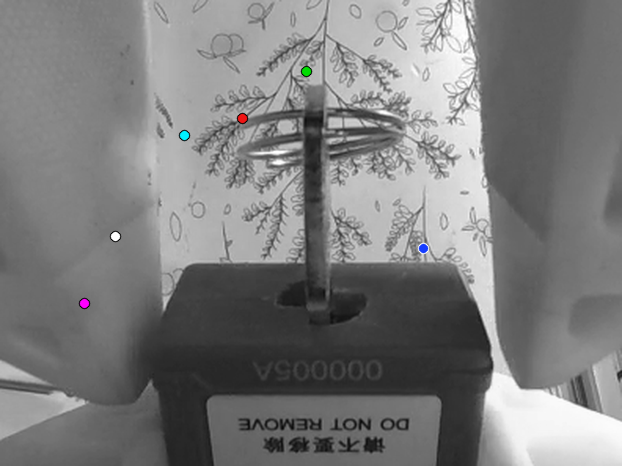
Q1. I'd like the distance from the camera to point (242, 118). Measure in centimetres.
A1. 24.9 centimetres.

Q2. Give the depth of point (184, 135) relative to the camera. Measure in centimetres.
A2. The camera is 24.9 centimetres from point (184, 135).

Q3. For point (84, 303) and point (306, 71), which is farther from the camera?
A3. That would be point (306, 71).

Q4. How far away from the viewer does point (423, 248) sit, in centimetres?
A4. Somewhere near 24.5 centimetres.

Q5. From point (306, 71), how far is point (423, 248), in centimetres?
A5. Straight line: 8.7 centimetres.

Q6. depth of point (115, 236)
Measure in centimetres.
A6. Roughly 6.9 centimetres.

